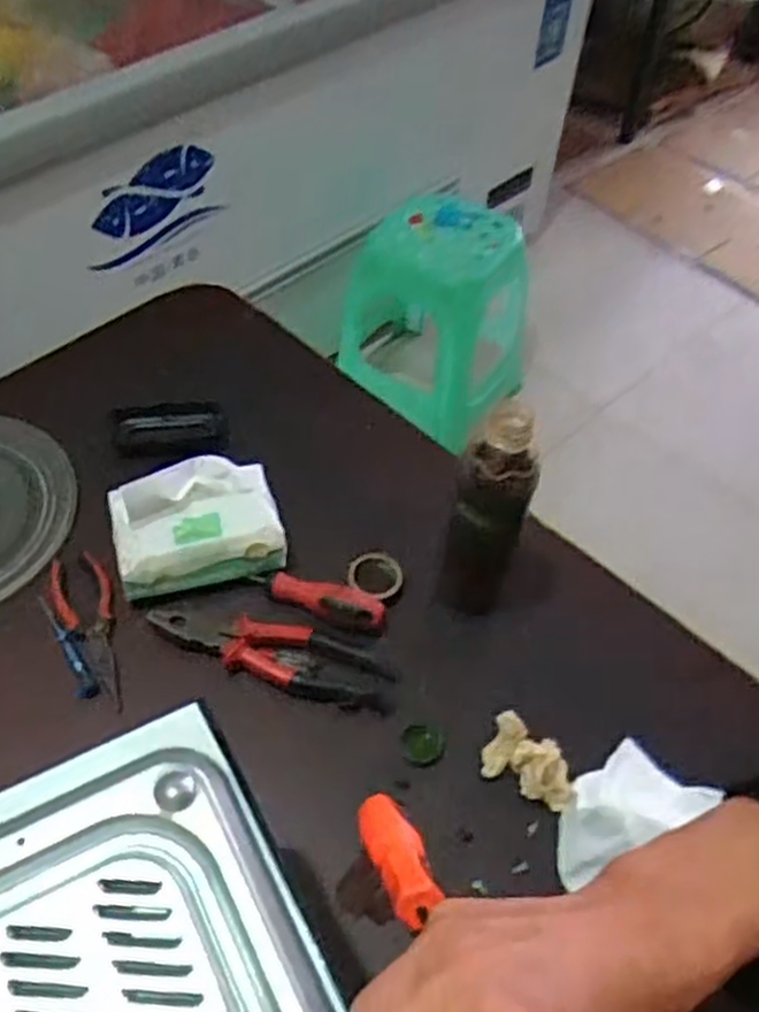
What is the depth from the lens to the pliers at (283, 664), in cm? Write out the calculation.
Edge pixels: (149, 610), (385, 703)
True size across the line of sight ≈ 20.6 cm
Size in pixels = √((385 − 149)² + (703 − 610)²) = 254 px
Focal length ≈ 860 px
Distance from the camera = focal length × true size ÷ size in pixels = 860 × 20.6 ÷ 254 = 69.7 cm
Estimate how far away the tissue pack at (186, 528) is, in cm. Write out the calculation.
Edge pixels: (112, 542), (278, 507)
True size across the line of sight ≈ 14.5 cm
Size in pixels = √((278 − 112)² + (542 − 507)²) = 170 px
Distance from the camera = focal length × true size ÷ size in pixels = 860 × 14.5 ÷ 170 = 73.4 cm
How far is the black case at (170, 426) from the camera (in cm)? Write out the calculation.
Edge pixels: (113, 432), (227, 426)
True size across the line of sight ≈ 11.3 cm
Size in pixels = √((227 − 113)² + (432 − 426)²) = 114 px
Distance from the camera = focal length × true size ÷ size in pixels = 860 × 11.3 ÷ 114 = 85.2 cm
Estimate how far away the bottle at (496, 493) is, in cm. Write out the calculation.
Edge pixels: (522, 403), (454, 609)
True size across the line of sight ≈ 17.0 cm
Size in pixels = √((522 − 454)² + (609 − 403)²) = 217 px
Distance from the camera = focal length × true size ÷ size in pixels = 860 × 17.0 ÷ 217 = 67.4 cm
